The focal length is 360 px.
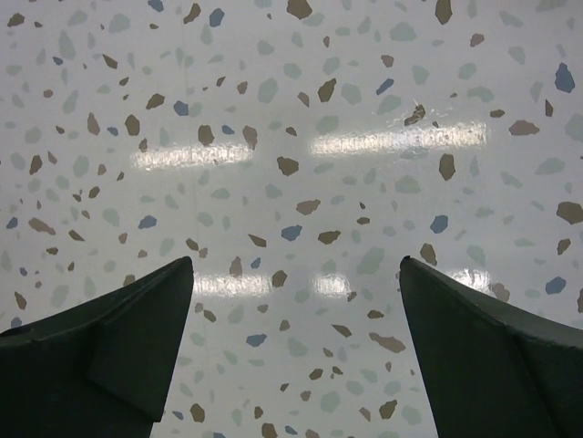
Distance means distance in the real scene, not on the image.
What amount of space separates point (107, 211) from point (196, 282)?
108 millimetres

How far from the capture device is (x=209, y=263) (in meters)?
0.322

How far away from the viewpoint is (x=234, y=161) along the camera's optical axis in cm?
31.0

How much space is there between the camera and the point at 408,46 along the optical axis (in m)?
0.278

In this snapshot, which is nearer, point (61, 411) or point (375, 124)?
point (61, 411)

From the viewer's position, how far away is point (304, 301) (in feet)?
1.019

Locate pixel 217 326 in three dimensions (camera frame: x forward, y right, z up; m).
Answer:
(0.326, -0.074, -0.093)

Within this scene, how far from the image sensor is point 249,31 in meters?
0.297

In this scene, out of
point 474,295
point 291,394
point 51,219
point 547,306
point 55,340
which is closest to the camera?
point 55,340

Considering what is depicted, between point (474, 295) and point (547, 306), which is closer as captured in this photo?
point (474, 295)

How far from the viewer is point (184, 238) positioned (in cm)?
32.4

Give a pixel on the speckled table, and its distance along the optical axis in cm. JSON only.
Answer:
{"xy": [291, 109], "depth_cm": 29.8}

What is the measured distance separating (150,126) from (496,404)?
1.066 feet

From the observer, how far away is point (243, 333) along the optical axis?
12.71 inches

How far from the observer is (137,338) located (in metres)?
0.098

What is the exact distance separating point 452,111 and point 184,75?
0.225 metres

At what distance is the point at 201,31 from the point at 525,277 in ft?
1.097

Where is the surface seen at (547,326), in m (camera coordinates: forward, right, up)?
(0.079, 0.055, -0.023)
